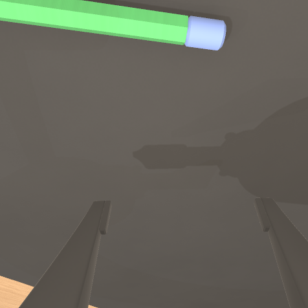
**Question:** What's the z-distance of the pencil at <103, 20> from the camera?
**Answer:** About 8.5cm.

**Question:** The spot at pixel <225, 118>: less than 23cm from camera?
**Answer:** yes

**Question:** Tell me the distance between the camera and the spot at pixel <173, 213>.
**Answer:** Somewhere near 17.9cm.

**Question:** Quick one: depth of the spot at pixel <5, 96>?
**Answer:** Estimated at 11.7cm.

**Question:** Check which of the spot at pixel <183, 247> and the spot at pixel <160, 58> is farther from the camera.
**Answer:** The spot at pixel <183, 247>, it's more distant.

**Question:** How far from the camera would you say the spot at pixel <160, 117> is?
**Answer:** Looks like 12.3cm.

